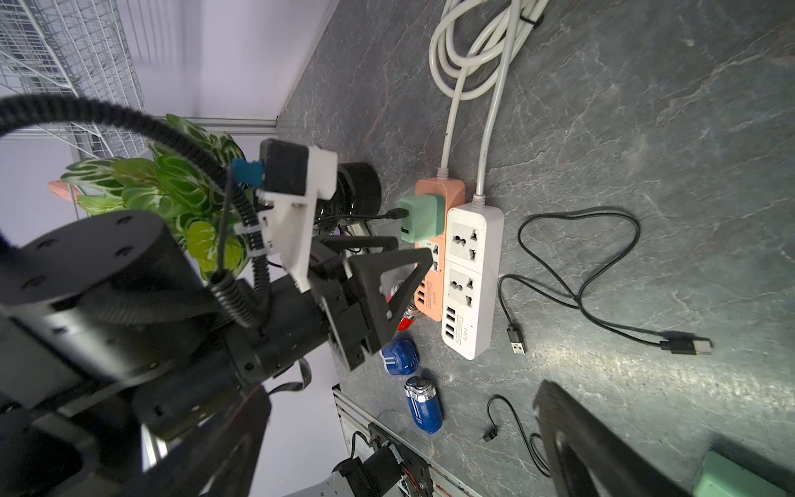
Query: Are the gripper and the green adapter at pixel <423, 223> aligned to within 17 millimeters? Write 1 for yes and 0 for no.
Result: 0
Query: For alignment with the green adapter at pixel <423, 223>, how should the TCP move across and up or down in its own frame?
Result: 22 millimeters to the right; 22 millimeters down
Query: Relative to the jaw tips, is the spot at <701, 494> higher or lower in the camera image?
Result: lower
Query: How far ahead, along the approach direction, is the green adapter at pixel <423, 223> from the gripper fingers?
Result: 198 millimeters
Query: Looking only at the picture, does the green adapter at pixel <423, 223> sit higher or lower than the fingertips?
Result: higher
